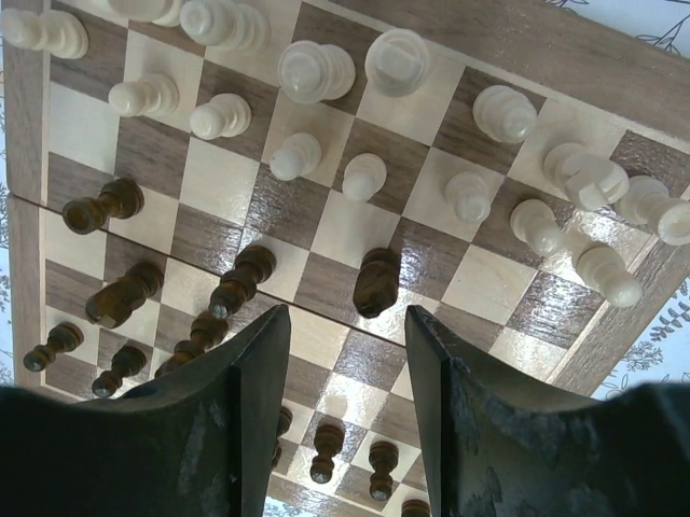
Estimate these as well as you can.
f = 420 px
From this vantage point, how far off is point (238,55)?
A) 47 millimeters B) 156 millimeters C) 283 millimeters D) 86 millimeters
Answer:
B
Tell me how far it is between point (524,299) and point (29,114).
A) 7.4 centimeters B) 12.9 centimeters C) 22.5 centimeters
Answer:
C
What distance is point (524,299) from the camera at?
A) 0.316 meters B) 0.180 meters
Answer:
B
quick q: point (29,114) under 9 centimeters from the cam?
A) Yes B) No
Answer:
B
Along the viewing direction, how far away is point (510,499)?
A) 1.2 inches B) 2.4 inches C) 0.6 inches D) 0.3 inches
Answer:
B
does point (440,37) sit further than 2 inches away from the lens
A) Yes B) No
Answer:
A
